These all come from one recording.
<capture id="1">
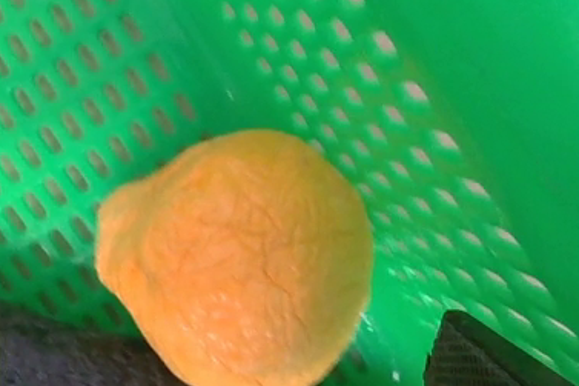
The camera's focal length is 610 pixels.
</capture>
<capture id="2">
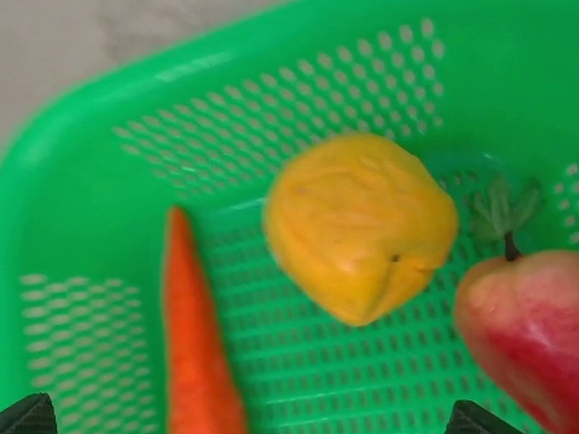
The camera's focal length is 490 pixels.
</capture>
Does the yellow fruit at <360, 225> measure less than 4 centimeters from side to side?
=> no
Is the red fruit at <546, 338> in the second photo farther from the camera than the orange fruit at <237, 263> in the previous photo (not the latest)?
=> yes
